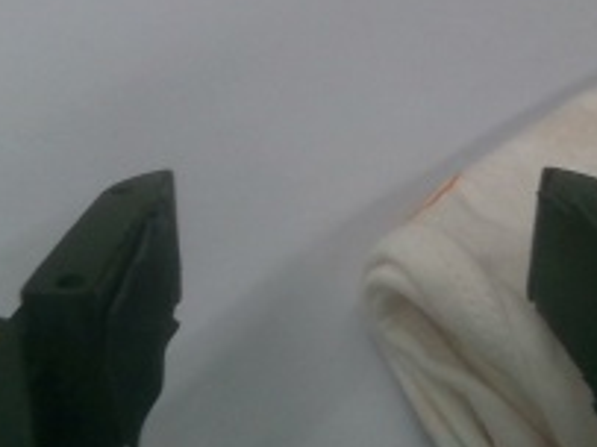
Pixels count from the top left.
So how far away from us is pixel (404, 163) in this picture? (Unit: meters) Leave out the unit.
0.158

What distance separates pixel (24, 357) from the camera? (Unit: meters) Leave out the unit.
0.069

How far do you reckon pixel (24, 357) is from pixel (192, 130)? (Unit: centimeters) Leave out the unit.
9.8

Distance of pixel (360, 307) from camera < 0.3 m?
yes

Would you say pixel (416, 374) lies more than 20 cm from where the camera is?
no

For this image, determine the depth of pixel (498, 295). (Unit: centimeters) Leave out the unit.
9.6

